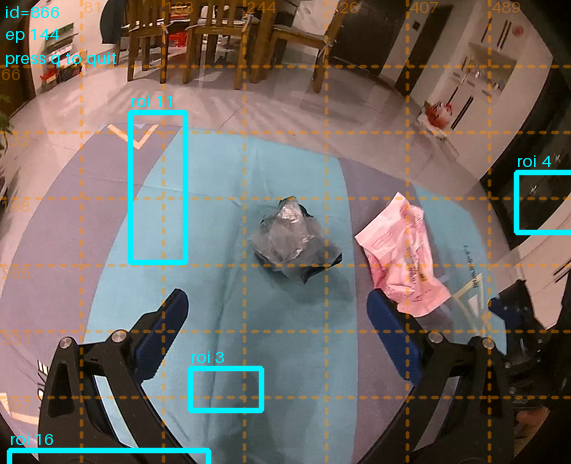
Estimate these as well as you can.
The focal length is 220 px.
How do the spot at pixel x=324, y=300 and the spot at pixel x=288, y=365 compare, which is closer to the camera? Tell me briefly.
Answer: Looks like the spot at pixel x=288, y=365.
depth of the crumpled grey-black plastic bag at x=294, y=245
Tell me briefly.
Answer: Roughly 17.1cm from the viewpoint.
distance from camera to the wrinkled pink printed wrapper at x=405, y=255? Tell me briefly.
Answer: Approximately 19.3cm.
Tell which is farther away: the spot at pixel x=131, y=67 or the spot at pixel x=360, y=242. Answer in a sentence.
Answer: The spot at pixel x=131, y=67 is farther.
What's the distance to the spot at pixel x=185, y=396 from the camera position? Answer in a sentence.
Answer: Its depth is about 12.2cm.
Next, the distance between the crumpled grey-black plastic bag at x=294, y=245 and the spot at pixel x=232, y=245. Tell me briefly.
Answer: roughly 6.5cm
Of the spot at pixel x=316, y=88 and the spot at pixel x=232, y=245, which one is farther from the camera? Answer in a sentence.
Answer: The spot at pixel x=316, y=88, it's more distant.
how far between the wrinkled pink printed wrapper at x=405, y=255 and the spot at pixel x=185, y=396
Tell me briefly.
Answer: 23.6cm or so.
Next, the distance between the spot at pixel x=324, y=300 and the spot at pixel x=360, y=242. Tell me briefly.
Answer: 7.8cm
